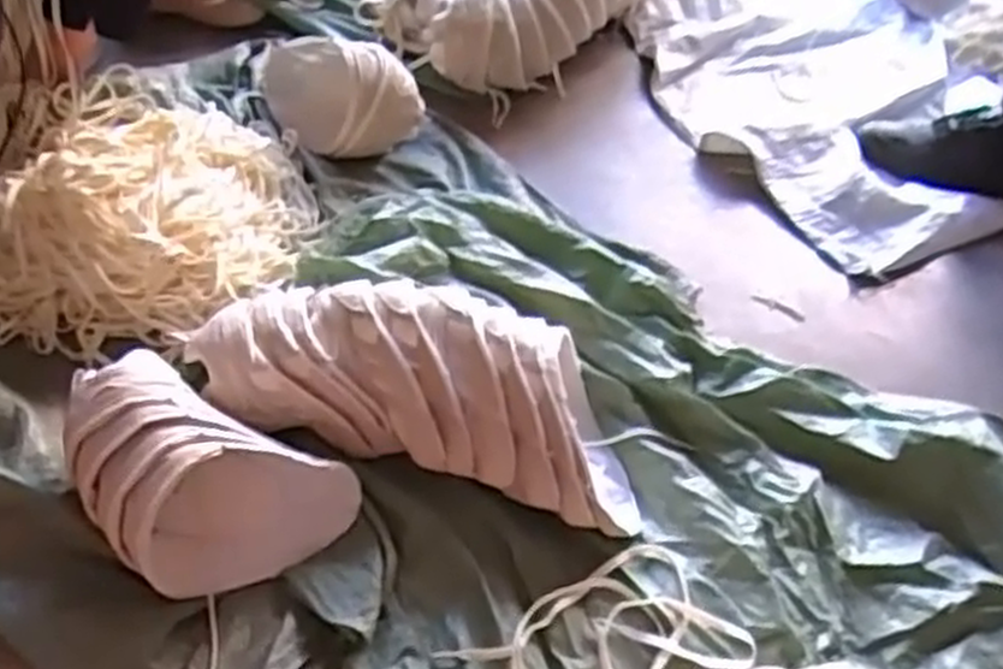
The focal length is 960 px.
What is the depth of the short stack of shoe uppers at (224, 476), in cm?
89.4
